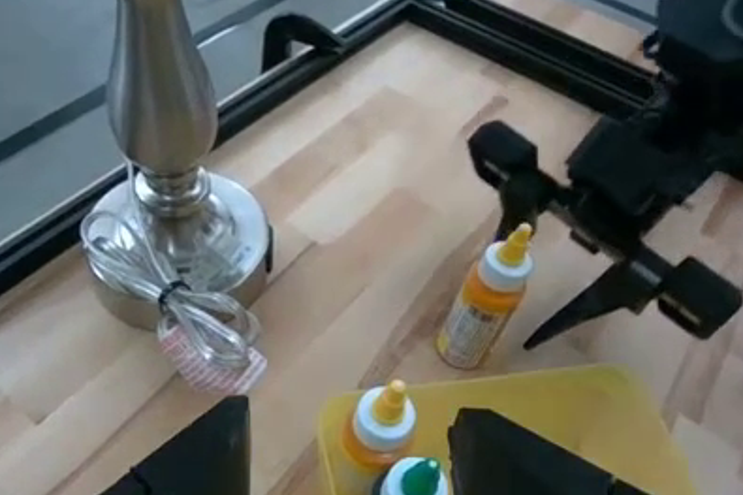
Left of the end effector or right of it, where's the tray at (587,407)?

right

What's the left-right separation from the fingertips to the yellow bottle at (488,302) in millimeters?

right 97 mm

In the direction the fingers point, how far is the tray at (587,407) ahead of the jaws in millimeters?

roughly 230 mm

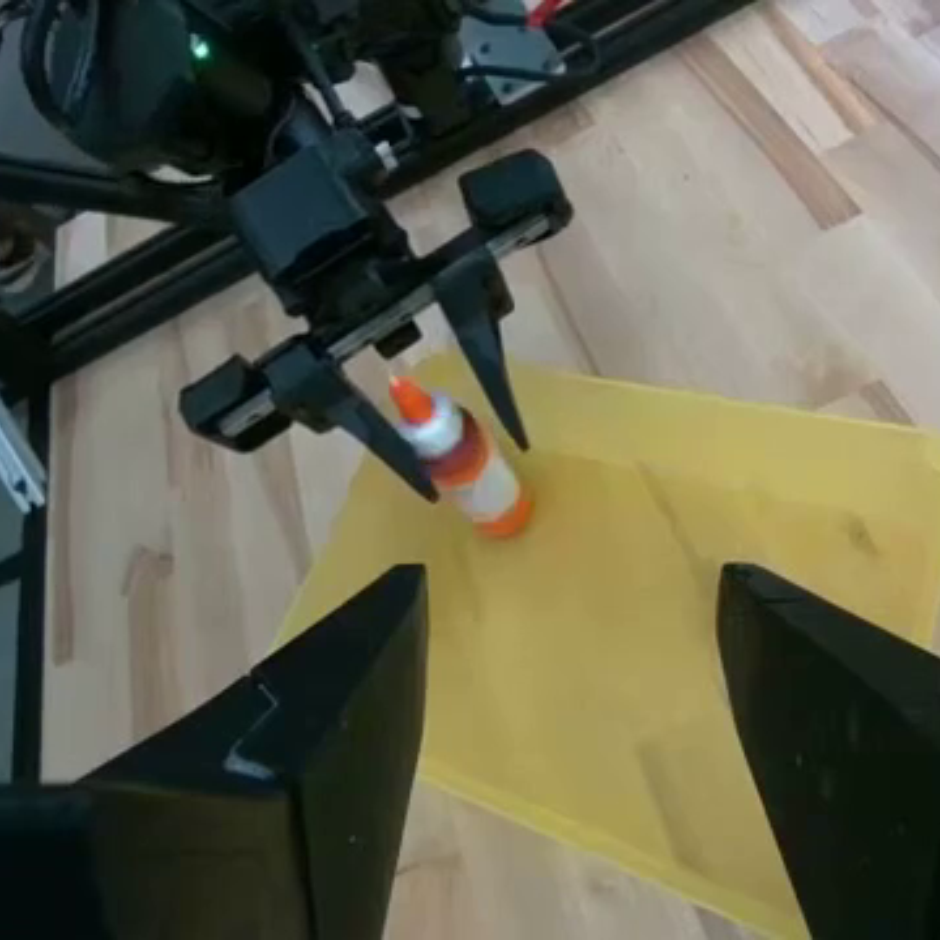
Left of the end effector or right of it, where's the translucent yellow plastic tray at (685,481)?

right

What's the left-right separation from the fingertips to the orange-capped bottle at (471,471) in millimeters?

left 28 mm

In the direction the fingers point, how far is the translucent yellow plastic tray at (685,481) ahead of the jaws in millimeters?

roughly 289 mm

